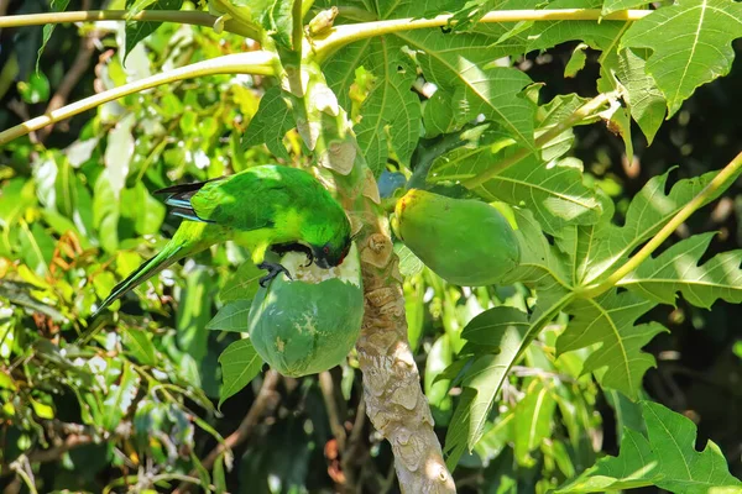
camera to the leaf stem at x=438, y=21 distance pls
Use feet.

Roughly 5.5 feet.

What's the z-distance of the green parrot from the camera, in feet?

Roughly 5.7 feet.

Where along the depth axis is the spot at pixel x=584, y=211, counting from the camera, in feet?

Roughly 6.1 feet.

